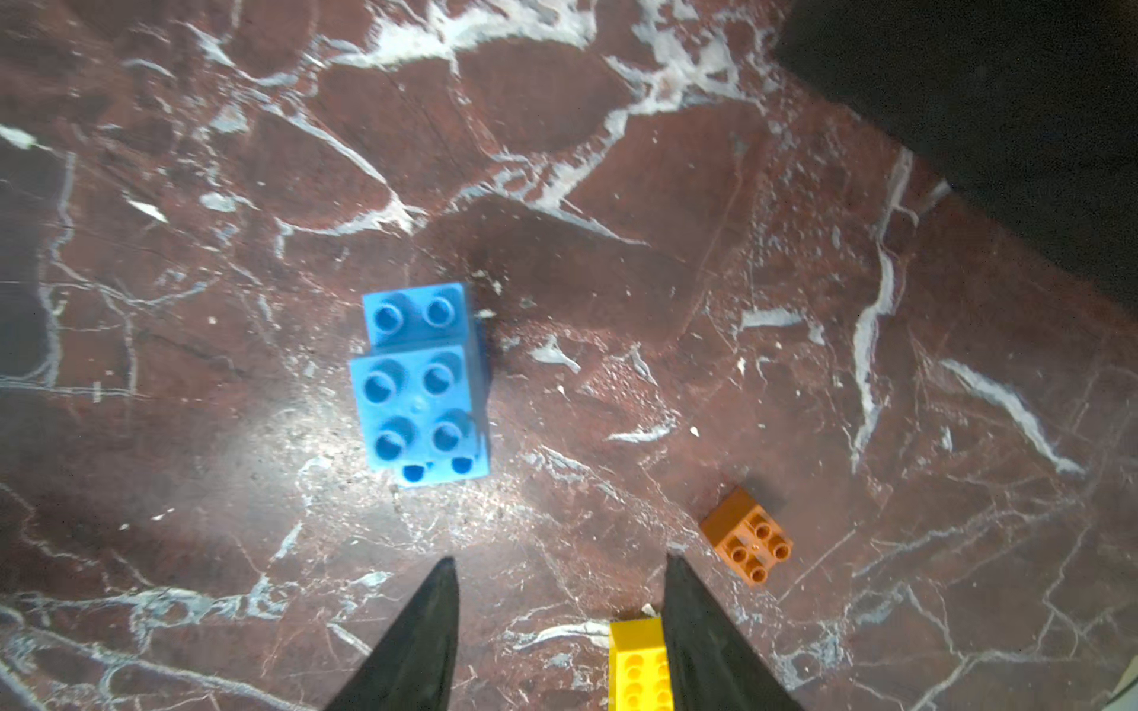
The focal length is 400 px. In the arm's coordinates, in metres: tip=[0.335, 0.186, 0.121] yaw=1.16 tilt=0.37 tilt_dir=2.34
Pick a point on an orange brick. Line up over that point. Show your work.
Orange brick: pixel (753, 544)
Where the gripper would land: (531, 429)
Offset right in the image ≈ 0.113 m
Offset up in the image ≈ -0.056 m
Image right, in the arm's axes = (cos(yaw), sin(yaw)) = (cos(1.16), sin(1.16)) = (0.399, 0.917)
Image up, in the arm's axes = (-sin(yaw), cos(yaw)) = (-0.917, 0.399)
Move = offset right × image right + offset up × image up = 0.113 × (0.399, 0.917) + (-0.056) × (-0.917, 0.399) = (0.096, 0.081) m
Goal = tip + move = (0.335, 0.186) + (0.096, 0.081) = (0.431, 0.267) m
Distance to move = √(0.096² + 0.081²) = 0.126 m
Lined up already (within 0.02 m)? 0.126 ≥ 0.02, so no
